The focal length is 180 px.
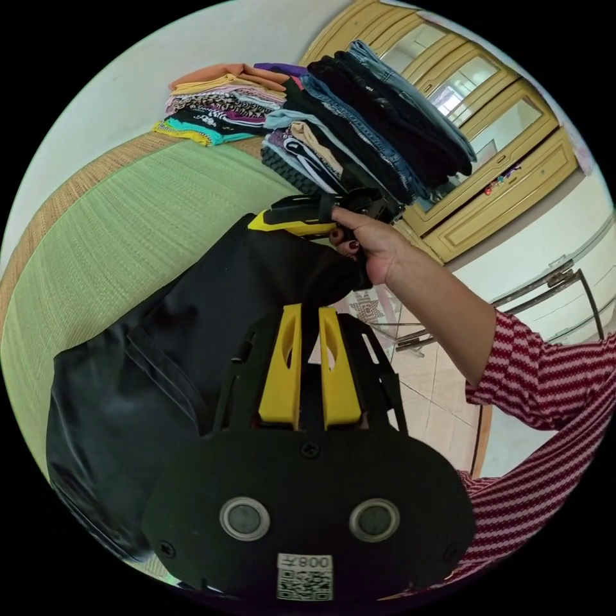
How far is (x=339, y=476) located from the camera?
0.130 feet

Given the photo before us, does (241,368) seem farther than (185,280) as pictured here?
No

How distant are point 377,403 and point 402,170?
0.462m

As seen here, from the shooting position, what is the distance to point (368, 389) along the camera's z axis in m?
0.072

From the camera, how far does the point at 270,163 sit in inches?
15.33

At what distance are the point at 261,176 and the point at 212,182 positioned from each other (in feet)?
0.438

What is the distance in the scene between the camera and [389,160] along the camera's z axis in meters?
0.286

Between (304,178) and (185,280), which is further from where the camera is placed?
(304,178)

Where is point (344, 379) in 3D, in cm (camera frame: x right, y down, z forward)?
(1.5, 2.8, 7.6)

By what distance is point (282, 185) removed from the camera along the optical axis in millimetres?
394

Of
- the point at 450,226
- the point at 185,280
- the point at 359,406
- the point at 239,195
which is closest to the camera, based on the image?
the point at 359,406

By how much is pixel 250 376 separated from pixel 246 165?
545mm

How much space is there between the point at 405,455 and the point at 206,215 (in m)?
0.386

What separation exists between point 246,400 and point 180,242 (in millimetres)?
283

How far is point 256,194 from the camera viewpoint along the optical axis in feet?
1.123

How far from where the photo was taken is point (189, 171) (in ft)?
0.947

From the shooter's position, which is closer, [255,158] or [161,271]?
[161,271]

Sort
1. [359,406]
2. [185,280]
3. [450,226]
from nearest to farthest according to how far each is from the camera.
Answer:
[359,406]
[185,280]
[450,226]

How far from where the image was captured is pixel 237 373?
7.6 centimetres

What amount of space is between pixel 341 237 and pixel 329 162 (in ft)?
0.904

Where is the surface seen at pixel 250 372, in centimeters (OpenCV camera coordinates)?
(-2.7, 2.6, 7.7)

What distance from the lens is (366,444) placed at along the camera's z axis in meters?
0.047

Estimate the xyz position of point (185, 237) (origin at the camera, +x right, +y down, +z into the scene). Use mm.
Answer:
(-203, -125, 235)
